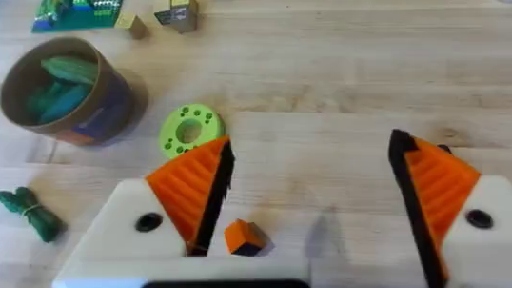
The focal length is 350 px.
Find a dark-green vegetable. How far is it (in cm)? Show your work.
Position in the image: (29, 209)
Edge pixels: (9, 190), (59, 236)
Apparent size = sqrt((59 - 9)**2 + (236 - 190)**2) = 68 px
Real size ~ 10.0 cm
Distance = focal length * real size / apparent size = 350 * 10.0 / 68 = 51.5 cm
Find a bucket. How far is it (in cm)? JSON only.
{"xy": [66, 88], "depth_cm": 49.5}
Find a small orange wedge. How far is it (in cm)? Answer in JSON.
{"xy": [245, 238], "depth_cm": 38.4}
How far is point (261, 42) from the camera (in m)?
0.57
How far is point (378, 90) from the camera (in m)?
0.51
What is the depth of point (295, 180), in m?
0.47
